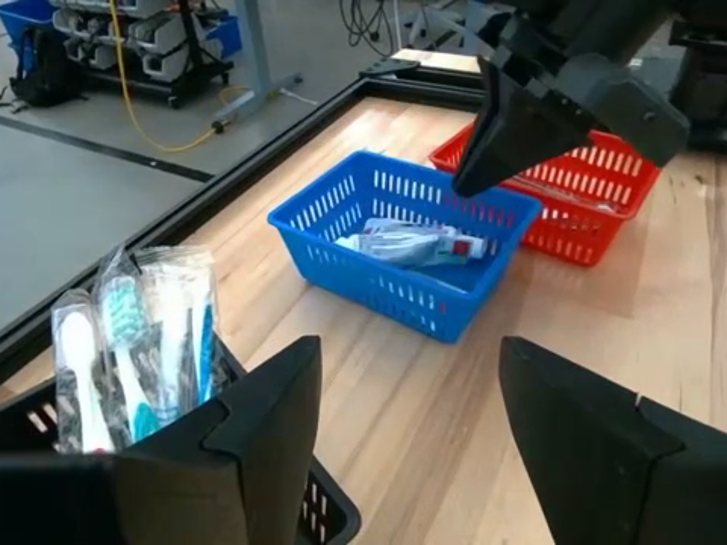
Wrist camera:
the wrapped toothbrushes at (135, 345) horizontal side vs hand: left
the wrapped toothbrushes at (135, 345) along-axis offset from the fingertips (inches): 4.6
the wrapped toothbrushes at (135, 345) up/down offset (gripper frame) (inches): down: 2.3
